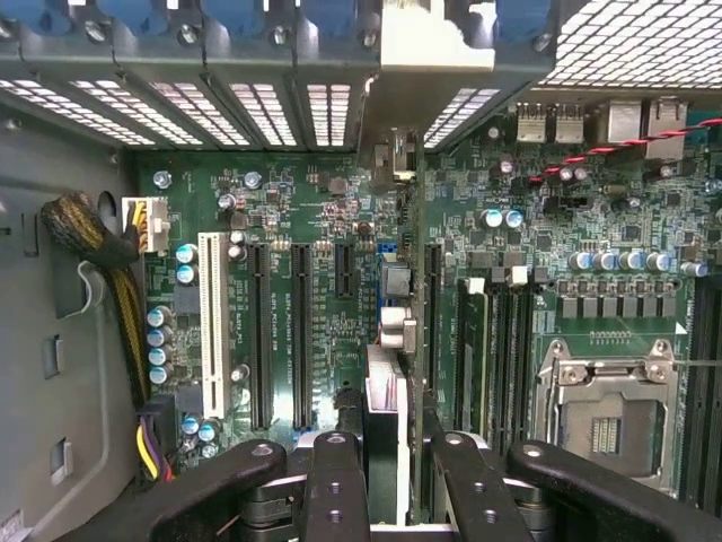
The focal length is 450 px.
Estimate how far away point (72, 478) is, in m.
0.164
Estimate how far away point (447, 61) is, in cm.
10.0
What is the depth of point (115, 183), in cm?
19.5
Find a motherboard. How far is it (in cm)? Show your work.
Pixel: (560, 277)
Opposite edges: (145, 285), (692, 311)
Span in pixels = sqrt((692 - 145)^2 + (311 - 285)^2) = 548 px
Physical span: about 27.4 cm
Distance = focal length * physical span / span in pixels = 450 * 27.4 / 548 = 22.5 cm
